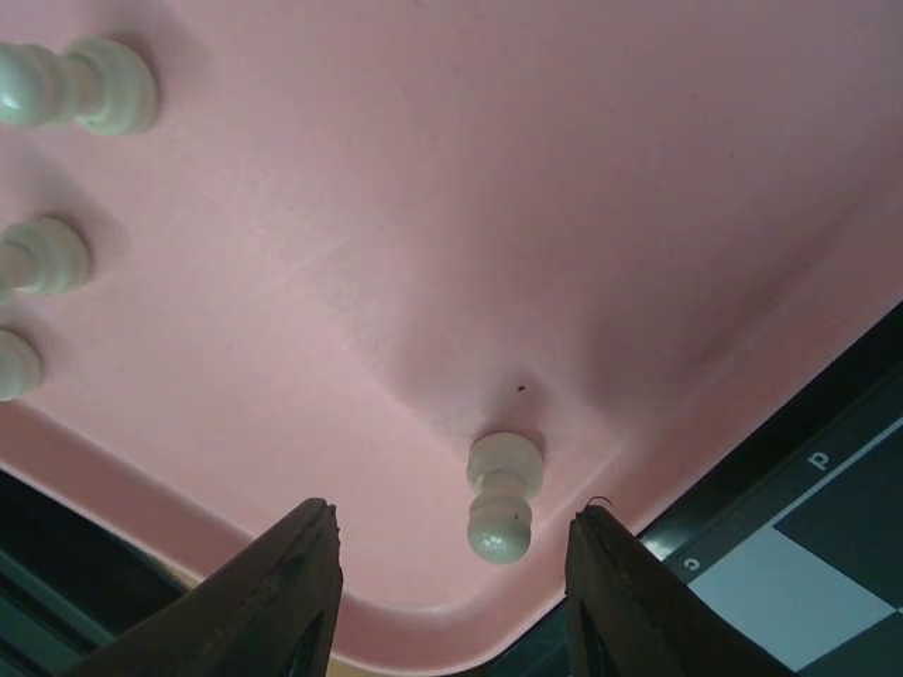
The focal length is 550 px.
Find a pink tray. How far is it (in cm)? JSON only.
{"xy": [390, 215], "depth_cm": 10.5}
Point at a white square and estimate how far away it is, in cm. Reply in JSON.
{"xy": [792, 602], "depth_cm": 10.9}
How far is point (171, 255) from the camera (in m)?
0.115
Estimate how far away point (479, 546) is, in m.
0.100
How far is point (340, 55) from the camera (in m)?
0.095
